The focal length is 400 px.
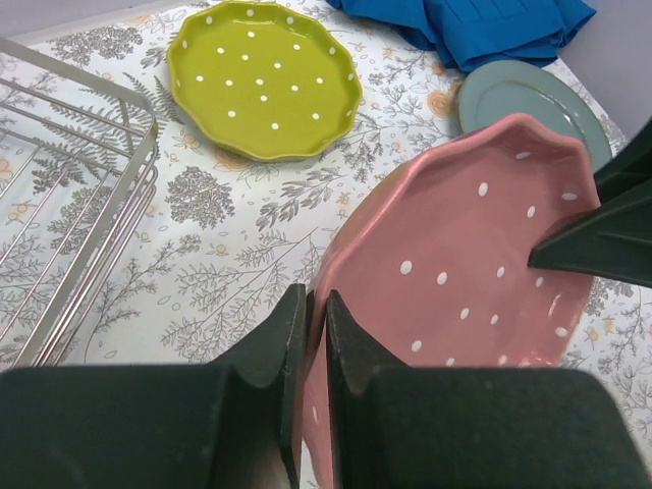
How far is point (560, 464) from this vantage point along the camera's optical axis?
1.14 inches

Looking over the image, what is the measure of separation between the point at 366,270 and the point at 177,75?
0.316 meters

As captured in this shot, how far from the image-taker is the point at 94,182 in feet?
1.126

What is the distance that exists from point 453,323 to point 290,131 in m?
0.269

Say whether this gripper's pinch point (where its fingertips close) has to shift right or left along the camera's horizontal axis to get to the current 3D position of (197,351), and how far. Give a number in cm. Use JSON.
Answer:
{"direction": "left", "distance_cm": 9.6}

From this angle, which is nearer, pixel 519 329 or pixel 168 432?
pixel 168 432

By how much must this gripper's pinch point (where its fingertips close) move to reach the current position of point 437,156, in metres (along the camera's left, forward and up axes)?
(-0.046, 0.001, 0.053)

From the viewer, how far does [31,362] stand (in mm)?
199

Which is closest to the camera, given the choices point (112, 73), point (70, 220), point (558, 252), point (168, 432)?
point (168, 432)

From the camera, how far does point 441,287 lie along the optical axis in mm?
188

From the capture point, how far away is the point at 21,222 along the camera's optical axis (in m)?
0.318

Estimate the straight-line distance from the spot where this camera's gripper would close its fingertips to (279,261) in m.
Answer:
0.217

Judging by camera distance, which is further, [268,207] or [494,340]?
[268,207]

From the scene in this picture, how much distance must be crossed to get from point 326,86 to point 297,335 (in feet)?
1.257

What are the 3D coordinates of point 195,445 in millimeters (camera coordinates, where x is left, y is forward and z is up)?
(11, 35, -17)

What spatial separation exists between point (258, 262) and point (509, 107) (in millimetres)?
375

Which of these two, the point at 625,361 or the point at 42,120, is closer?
the point at 42,120

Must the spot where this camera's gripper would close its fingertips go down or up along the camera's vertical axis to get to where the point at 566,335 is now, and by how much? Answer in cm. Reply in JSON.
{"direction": "down", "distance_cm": 3.5}

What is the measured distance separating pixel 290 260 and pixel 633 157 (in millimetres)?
255

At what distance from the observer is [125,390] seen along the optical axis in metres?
0.033

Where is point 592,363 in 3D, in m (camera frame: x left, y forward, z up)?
(-0.290, 0.417, -0.122)

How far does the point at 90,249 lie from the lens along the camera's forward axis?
0.217m

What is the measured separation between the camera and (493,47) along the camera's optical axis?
490 millimetres

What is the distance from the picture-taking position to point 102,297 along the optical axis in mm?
316

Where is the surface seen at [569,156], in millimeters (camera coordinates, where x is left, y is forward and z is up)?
(-118, 185, 43)

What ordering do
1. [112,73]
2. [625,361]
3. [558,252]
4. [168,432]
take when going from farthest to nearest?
[625,361] → [112,73] → [558,252] → [168,432]

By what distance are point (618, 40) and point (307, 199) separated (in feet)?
1.677
